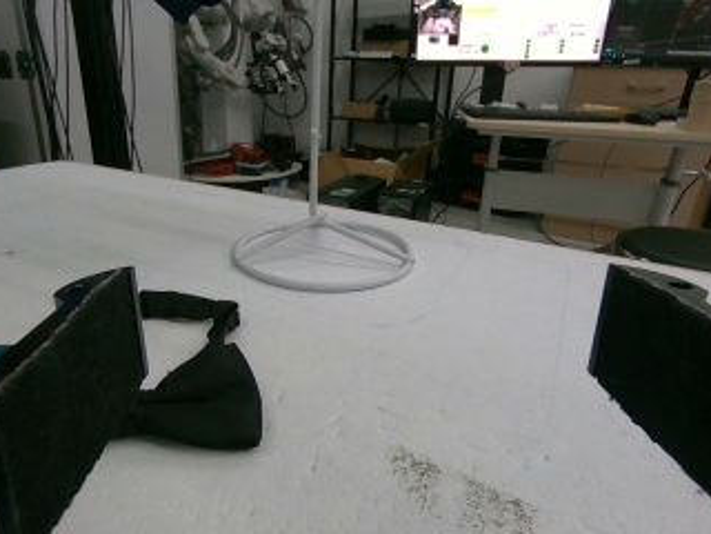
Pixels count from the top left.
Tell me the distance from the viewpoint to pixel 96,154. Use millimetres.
Around 1422 mm.
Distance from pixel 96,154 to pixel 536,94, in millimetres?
Around 2337 mm.
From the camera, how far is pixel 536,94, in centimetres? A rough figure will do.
Around 278 cm.
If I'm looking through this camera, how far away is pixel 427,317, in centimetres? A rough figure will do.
Around 29 cm.
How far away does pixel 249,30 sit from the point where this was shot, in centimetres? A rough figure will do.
Around 309 cm.
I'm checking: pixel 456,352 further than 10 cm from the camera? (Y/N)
Y.
